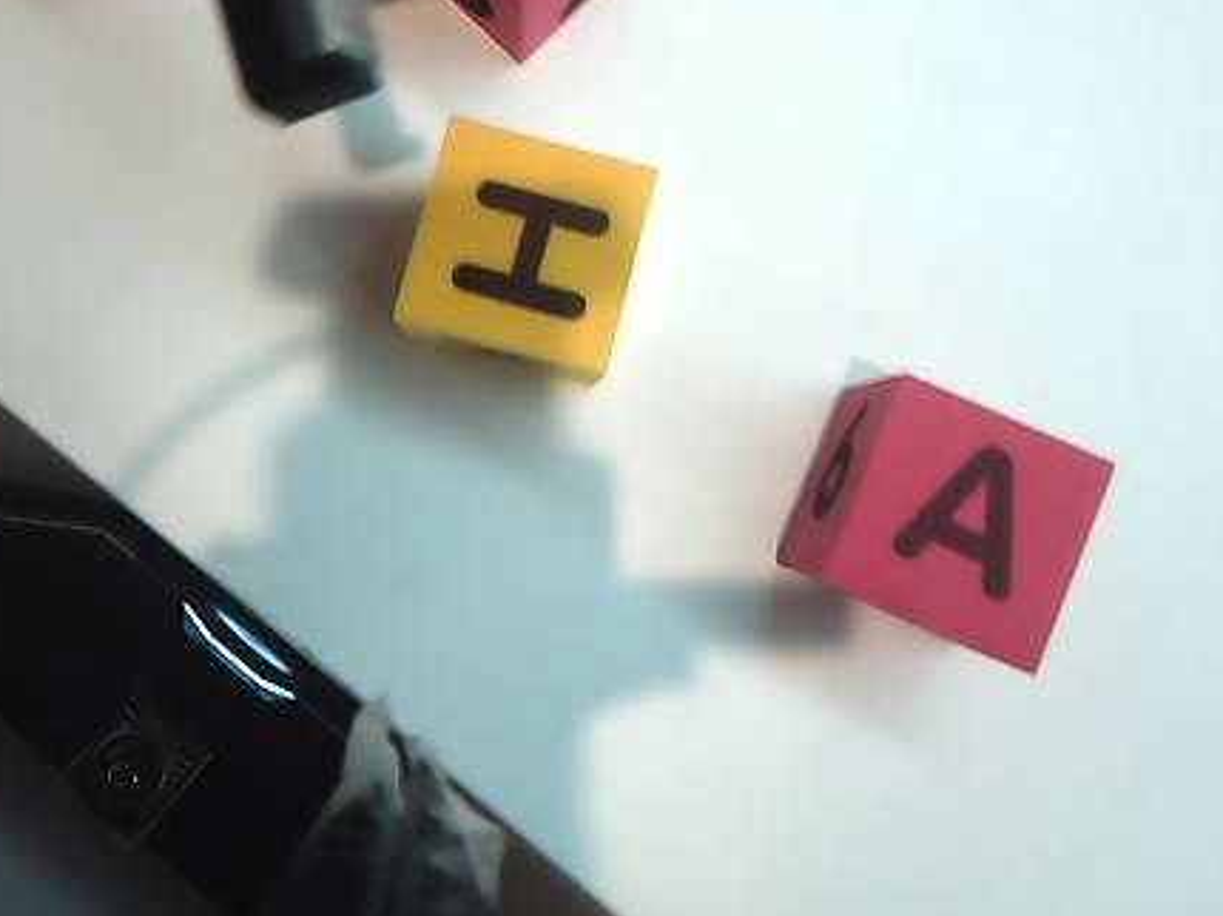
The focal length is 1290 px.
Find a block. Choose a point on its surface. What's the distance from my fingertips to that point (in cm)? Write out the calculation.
Where the fingertips would meet: at (398, 786), depth ≈ 9.6 cm
Block: at (942, 513), depth ≈ 28.5 cm
Forward = object depth − fingertip depth = 28.5 − 9.6 = 18.9 cm
Right of the fingertips ≈ 10.2 cm
Down from the fingertips ≈ 1.4 cm
Straight-line distance = √(forward² + right² + down²) = √(18.9² + 10.2² + 1.4²) = 21.5 cm
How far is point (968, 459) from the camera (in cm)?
28.7
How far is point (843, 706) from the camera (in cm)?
33.0
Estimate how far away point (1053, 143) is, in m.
0.350
